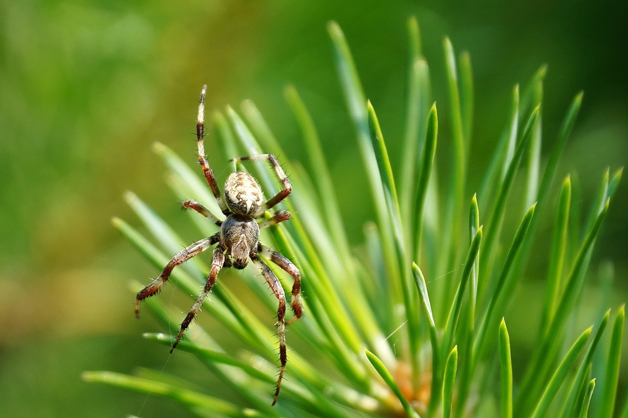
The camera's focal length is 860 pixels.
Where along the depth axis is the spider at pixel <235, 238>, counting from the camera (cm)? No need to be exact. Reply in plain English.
From the viewpoint of this photo, the spider at pixel <235, 238> is 7 cm away.

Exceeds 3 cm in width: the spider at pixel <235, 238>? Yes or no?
No.

